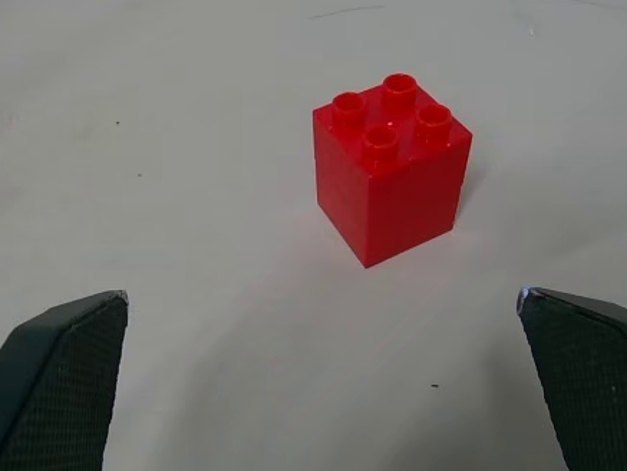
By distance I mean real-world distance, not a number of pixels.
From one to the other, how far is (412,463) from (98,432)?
0.071 metres

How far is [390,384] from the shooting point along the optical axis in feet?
0.449

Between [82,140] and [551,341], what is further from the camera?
[82,140]

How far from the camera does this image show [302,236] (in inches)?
6.61

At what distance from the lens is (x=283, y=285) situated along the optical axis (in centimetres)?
15.7

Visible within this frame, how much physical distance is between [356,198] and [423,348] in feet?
0.134

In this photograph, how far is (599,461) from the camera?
0.080 m

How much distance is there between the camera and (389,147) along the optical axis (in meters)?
0.134

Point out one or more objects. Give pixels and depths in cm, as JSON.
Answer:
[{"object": "red cube", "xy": [393, 168], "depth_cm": 13.6}]

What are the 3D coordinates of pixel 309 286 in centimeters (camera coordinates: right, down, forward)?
(-0.1, 1.4, 15.7)

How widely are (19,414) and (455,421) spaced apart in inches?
3.80

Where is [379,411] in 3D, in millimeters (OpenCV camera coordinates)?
(15, 41, 133)

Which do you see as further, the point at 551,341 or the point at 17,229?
the point at 17,229

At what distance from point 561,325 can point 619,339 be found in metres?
0.015

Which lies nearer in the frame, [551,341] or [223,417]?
[551,341]

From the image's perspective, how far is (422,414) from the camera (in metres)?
0.131

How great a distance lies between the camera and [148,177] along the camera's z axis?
0.187 m

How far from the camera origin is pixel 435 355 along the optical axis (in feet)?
0.462
